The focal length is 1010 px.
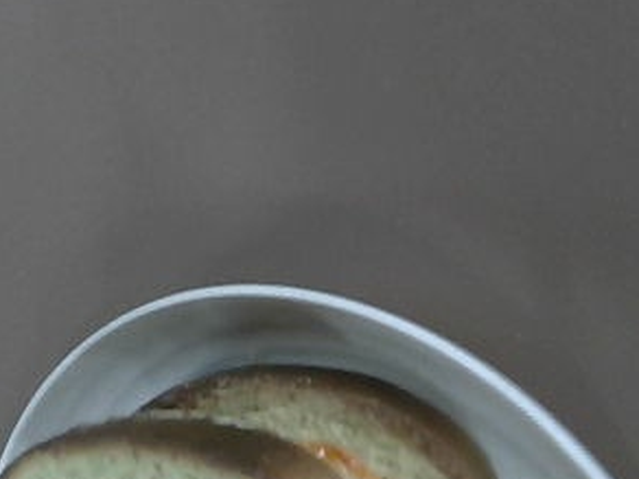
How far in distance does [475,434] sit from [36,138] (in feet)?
0.52

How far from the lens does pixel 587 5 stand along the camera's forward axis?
21.4cm

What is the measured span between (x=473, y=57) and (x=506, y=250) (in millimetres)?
44

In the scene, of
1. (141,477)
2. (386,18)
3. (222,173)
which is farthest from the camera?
(222,173)

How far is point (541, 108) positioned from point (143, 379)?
12.2cm

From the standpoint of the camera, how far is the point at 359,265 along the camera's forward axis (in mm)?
248

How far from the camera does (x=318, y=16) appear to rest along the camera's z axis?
0.808 ft

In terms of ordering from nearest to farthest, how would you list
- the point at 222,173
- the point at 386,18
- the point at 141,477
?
the point at 141,477, the point at 386,18, the point at 222,173

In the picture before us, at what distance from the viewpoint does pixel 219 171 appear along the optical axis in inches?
10.48

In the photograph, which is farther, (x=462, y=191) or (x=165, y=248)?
(x=165, y=248)

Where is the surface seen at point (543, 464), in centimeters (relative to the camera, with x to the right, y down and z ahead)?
(4.6, 4.6, 21.4)

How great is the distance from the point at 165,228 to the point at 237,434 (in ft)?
0.27

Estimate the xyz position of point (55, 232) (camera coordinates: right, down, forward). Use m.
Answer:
(-0.078, -0.002, 0.298)

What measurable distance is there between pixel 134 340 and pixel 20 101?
0.09m

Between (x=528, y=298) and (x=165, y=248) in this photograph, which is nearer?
(x=528, y=298)

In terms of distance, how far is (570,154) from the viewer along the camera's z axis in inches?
8.65

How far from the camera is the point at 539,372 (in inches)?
9.01

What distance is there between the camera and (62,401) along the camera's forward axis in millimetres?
268

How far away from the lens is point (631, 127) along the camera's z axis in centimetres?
21.3

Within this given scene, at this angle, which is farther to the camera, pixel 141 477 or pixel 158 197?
pixel 158 197

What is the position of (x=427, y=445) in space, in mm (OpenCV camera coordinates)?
(23, 44, 223)

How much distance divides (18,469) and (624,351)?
5.39 inches

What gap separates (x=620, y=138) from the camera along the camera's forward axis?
21.4cm
